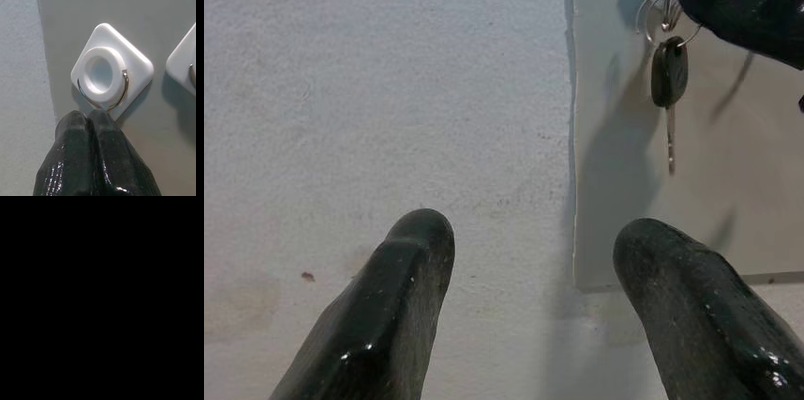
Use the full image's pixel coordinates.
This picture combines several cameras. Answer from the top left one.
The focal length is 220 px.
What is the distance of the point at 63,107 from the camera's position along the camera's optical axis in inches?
5.69

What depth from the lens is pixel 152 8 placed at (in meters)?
0.096

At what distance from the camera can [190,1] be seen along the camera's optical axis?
3.38 inches

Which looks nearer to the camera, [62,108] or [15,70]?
[62,108]

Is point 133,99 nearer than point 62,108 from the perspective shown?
Yes

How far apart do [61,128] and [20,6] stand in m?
0.127

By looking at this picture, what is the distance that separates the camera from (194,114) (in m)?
0.090

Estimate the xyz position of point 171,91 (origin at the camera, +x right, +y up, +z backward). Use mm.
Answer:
(30, 3, -95)

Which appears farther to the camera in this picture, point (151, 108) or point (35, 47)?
point (35, 47)

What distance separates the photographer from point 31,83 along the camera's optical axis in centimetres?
17.0

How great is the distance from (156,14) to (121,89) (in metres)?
0.035

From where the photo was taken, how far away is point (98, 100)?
116 millimetres

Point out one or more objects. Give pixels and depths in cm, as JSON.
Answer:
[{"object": "hook", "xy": [112, 75], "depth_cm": 10.9}]

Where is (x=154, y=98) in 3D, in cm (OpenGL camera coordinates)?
(2.4, -0.1, -10.1)

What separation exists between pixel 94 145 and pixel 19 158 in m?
0.151

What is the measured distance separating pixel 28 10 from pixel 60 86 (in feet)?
0.216

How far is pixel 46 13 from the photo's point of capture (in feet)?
0.470

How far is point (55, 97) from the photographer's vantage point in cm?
15.1
